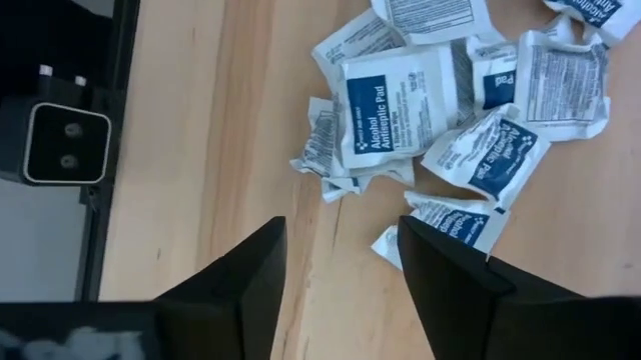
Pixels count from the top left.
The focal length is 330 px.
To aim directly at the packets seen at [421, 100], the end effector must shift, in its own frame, up.
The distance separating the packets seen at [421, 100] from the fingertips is 0.083 m.
